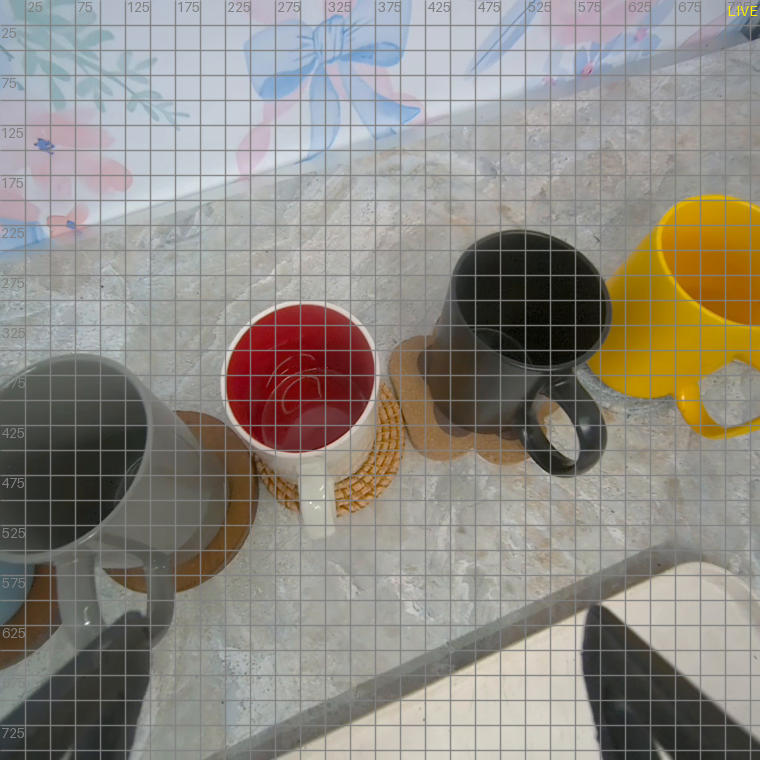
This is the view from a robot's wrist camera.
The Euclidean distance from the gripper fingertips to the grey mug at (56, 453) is 19.4 cm.
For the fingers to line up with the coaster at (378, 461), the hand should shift 1.6 cm to the right.
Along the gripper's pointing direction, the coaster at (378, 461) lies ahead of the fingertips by 17.7 cm.
